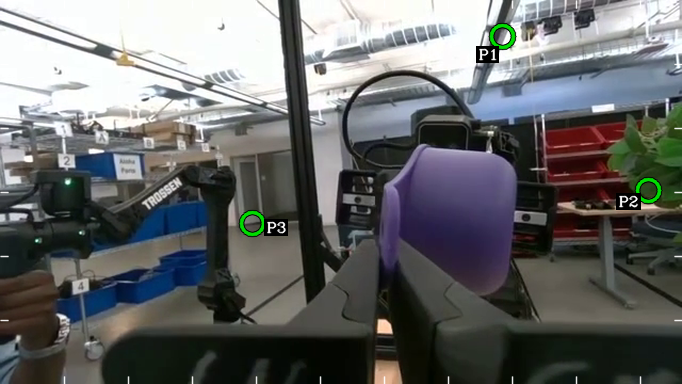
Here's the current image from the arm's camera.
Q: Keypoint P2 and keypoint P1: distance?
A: 3.11 metres
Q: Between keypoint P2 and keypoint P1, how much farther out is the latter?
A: 2.59 metres
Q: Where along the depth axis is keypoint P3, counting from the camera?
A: 5.47 metres
